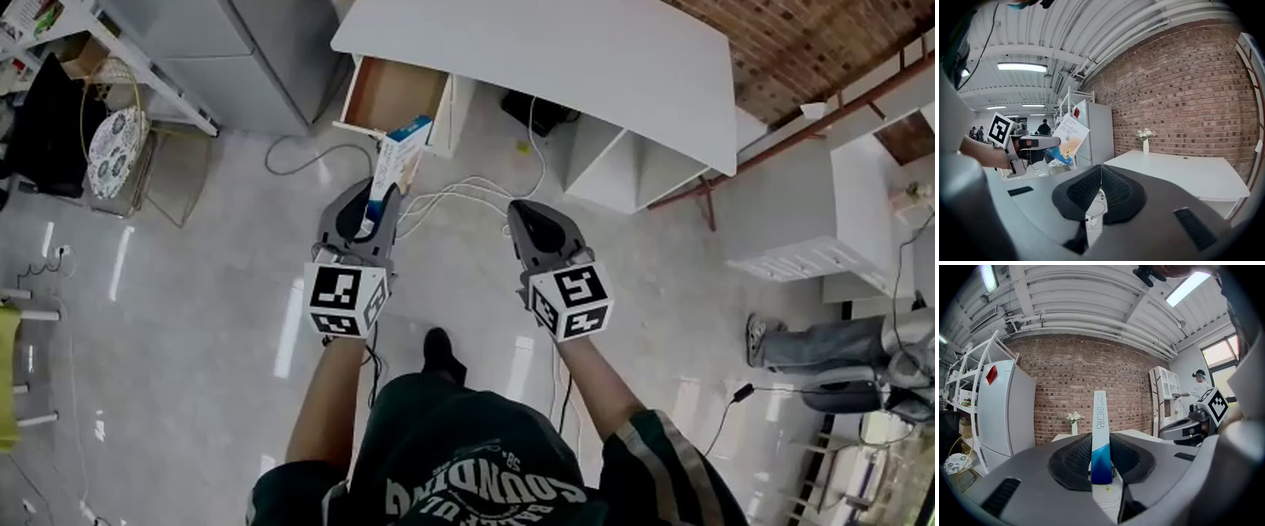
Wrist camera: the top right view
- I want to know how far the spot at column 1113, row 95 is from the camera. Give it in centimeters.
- 138.5cm
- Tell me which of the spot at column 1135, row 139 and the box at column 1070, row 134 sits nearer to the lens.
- The box at column 1070, row 134
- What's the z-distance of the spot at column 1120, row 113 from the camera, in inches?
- 51.6in
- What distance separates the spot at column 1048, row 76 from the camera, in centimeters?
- 146.4cm
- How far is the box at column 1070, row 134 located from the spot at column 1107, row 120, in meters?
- 1.091m
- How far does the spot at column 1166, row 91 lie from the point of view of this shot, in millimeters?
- 740mm
